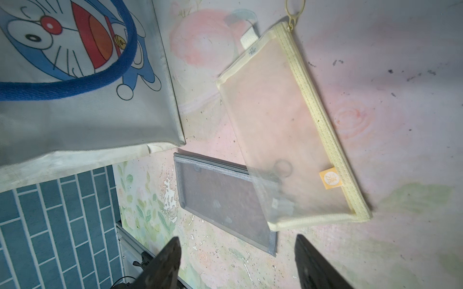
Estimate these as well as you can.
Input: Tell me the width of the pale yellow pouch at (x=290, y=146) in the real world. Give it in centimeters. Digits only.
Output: 12.0
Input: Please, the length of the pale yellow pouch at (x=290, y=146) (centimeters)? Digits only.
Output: 23.1
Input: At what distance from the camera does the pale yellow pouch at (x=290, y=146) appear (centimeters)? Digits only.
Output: 21.1
